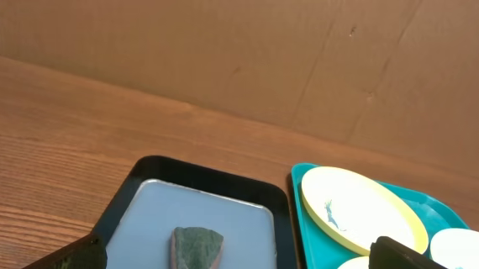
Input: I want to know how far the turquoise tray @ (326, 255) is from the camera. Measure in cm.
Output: 32.6 cm
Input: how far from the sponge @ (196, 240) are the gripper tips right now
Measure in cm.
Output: 17.9 cm
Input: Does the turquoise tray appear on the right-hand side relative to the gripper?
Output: Yes
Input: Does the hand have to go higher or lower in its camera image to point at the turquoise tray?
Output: Down
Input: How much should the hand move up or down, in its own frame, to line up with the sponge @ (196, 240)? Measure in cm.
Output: Down: 11.9 cm
